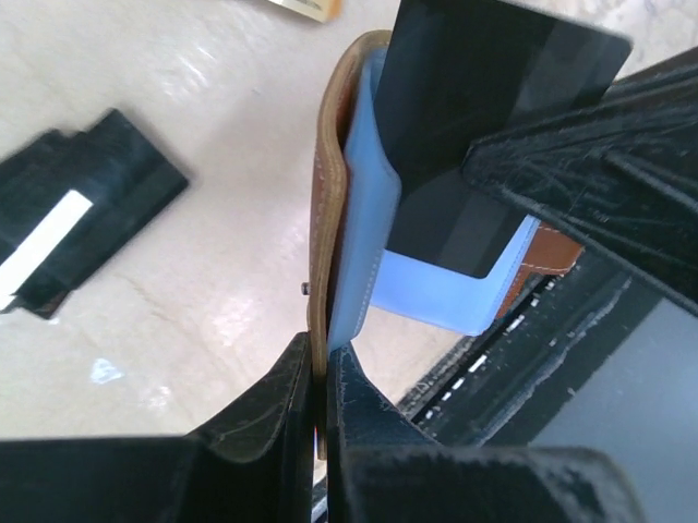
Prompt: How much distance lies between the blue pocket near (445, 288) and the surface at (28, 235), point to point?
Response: 21.1 cm

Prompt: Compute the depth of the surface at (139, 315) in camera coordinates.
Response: 27.9 cm

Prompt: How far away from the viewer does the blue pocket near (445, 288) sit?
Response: 15.9 cm

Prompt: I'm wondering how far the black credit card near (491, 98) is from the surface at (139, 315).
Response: 23.9 cm

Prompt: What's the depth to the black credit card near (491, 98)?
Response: 12.0 cm

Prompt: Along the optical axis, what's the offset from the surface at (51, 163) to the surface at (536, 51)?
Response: -12.1 cm

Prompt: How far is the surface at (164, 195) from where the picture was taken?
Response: 25.4 cm

